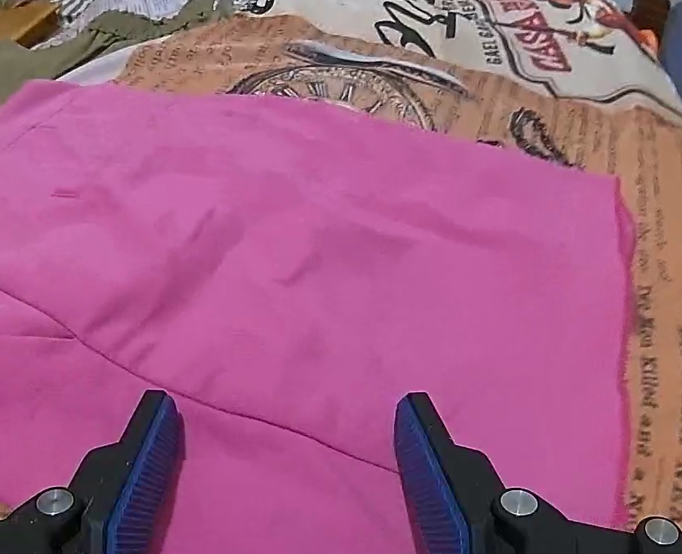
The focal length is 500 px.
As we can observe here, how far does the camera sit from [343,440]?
0.13m

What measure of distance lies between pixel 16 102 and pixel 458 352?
0.868 ft

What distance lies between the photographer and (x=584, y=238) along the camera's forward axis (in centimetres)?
22.9

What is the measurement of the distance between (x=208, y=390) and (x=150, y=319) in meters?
0.03

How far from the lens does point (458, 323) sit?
17.9cm

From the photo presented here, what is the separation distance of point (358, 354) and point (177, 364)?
0.182 feet

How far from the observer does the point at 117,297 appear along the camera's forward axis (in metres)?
0.14

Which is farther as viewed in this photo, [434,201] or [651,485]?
[434,201]

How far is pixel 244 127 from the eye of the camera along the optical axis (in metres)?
0.24

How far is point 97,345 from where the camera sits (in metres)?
0.13

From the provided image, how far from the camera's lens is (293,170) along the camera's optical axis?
0.22 m

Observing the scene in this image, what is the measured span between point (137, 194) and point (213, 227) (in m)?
0.04

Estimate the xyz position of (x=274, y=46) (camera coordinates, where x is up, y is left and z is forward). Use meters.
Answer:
(0.159, 0.043, 0.321)

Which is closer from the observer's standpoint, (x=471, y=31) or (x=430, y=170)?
(x=430, y=170)

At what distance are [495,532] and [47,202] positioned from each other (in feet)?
0.61

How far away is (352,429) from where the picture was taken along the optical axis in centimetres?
13.5

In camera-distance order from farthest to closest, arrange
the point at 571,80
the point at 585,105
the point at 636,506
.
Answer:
1. the point at 571,80
2. the point at 585,105
3. the point at 636,506

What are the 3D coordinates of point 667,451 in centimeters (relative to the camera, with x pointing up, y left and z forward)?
(-6.8, -13.3, 16.3)

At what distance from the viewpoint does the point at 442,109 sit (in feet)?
0.99

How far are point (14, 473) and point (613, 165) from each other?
1.119 ft

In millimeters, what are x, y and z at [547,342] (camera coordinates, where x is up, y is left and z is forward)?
(-25, -80, 182)

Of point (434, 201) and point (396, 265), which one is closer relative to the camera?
point (396, 265)

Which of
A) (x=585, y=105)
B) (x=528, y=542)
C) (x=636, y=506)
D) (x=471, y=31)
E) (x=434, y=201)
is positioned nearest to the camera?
(x=528, y=542)
